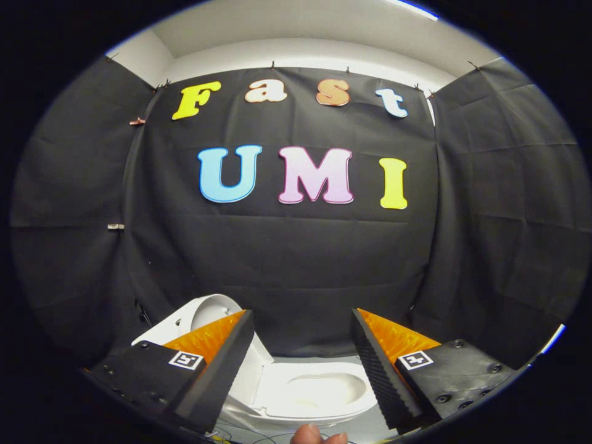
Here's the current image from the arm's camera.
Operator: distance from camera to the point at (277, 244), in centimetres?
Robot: 94.4 cm
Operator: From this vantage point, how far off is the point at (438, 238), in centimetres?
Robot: 96.1 cm
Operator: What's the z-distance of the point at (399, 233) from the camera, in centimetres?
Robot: 97.7 cm
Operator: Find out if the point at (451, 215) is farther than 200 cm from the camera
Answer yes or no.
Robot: no
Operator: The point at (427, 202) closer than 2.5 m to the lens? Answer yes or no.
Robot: yes
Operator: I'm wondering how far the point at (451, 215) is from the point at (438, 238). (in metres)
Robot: 0.178 m
